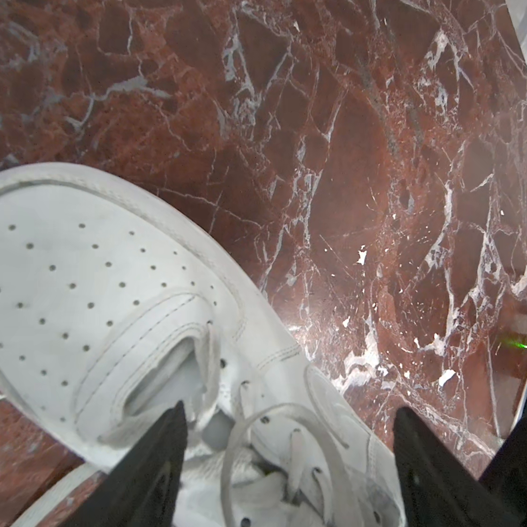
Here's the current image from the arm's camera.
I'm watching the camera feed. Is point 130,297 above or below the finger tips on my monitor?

Above.

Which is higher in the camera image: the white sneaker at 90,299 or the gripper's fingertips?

The white sneaker at 90,299.

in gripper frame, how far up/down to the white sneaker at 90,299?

Up 2.2 centimetres.

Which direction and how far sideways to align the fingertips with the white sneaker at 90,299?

Left 6.8 centimetres.

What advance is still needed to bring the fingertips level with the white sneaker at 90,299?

3.1 centimetres.

